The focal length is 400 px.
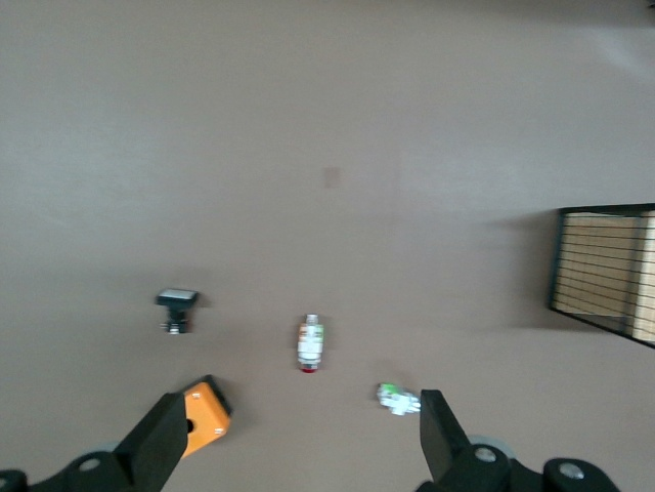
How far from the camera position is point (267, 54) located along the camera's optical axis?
0.563 metres

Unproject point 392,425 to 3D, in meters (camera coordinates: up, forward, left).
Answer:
(-0.275, 0.619, -0.097)

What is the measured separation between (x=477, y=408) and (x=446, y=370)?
0.081m

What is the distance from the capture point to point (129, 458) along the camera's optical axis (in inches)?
4.43

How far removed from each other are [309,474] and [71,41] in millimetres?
725

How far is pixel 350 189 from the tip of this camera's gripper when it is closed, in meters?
0.449

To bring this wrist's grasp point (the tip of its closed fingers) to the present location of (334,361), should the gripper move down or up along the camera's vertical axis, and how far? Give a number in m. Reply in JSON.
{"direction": "down", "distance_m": 0.107}

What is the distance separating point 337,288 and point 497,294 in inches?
9.79

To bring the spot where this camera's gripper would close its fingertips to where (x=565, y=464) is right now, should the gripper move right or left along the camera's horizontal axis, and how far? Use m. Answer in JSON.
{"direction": "right", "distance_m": 0.069}

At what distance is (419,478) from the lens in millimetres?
628

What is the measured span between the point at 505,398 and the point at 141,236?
1.999ft

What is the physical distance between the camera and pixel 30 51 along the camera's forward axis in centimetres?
54.7

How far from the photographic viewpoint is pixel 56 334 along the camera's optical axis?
1.906 feet

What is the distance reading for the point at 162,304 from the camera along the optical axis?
554 mm

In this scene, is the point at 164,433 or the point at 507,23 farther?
the point at 507,23

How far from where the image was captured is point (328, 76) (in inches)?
22.43

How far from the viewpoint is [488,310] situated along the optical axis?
61.1cm

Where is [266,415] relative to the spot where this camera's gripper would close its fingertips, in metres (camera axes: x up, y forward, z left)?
(-0.192, 0.444, 0.088)

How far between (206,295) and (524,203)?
0.499 metres

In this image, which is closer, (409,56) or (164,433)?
(164,433)

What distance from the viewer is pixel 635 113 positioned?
23.50 inches

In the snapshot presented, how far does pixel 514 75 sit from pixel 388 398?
1.680 ft

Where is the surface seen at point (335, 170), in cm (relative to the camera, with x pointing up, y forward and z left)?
(11.7, 58.2, -0.6)

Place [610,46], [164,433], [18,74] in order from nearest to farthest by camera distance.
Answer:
[164,433] < [18,74] < [610,46]

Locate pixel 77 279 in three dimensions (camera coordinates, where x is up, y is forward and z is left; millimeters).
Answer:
(-42, 576, 371)

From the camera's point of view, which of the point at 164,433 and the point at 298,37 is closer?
the point at 164,433

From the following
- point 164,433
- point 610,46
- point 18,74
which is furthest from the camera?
point 610,46
